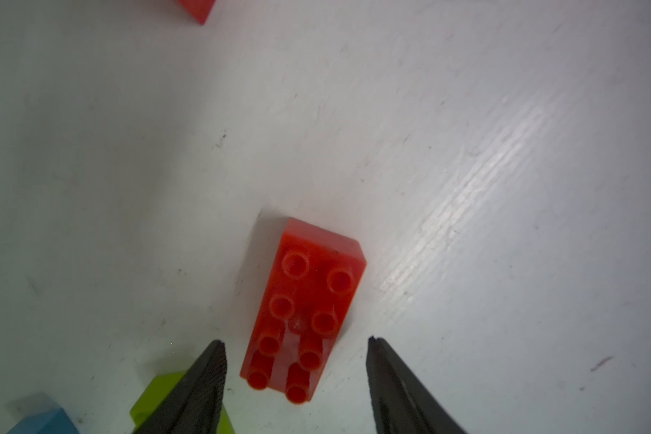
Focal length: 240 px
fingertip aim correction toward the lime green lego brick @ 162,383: Left 6.9 cm / down 4.0 cm.
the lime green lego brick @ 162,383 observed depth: 12.3 cm.
